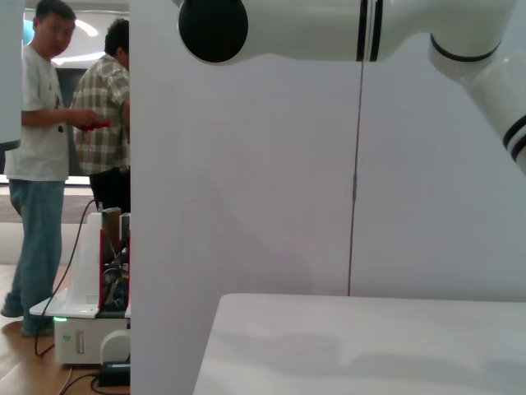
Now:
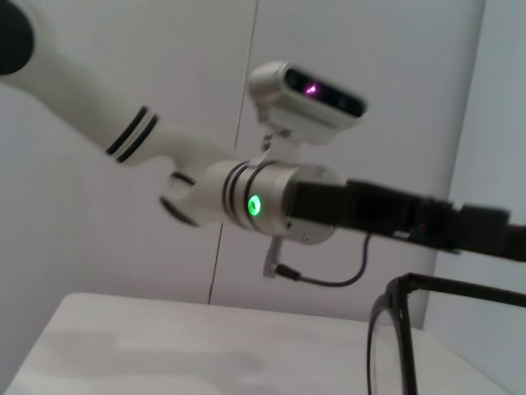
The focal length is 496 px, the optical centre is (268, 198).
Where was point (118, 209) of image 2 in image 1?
[259, 210]
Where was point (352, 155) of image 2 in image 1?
[486, 130]
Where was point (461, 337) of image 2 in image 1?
out of view
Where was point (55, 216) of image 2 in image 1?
[206, 221]
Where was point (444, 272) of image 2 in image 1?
out of view
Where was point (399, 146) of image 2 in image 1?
out of view
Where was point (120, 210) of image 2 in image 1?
[261, 210]
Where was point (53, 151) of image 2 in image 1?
[199, 163]
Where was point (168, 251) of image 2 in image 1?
[308, 245]
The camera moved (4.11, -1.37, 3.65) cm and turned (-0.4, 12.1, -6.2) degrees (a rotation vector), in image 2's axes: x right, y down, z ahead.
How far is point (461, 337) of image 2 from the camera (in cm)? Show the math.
Same point in image 1: out of view, so can't triangulate
Depth by eye ≈ 71.1 cm
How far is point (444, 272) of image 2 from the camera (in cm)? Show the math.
Same point in image 1: out of view, so can't triangulate
Depth by eye ≈ 76.9 cm
